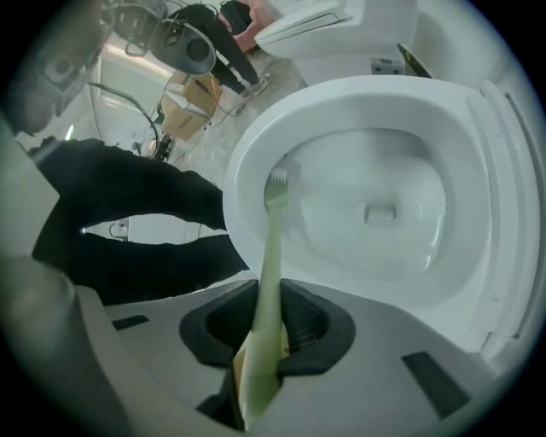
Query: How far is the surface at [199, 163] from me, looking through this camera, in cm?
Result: The depth is 121.5cm.
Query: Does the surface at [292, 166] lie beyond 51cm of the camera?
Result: no
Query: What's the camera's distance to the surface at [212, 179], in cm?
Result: It's roughly 103.5cm from the lens.
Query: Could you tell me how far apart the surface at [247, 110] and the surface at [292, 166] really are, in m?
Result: Straight line: 1.024m.
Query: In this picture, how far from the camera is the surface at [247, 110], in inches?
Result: 36.2in.
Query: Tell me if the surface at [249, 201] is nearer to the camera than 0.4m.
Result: yes
